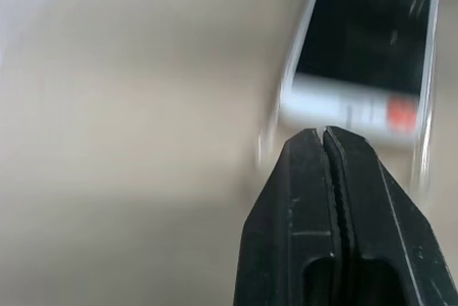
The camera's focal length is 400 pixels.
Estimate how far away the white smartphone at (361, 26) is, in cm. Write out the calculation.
Actual size ≈ 5.6 cm
Endpoints: (302, 16), (433, 40)
Apparent size = √((433 - 302)² + (40 - 16)²) = 133 px
Distance = focal length × actual size / apparent size = 400 × 5.6 / 133 = 16.8 cm
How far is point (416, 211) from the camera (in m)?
0.07
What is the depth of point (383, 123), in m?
0.15
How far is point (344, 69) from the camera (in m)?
0.16
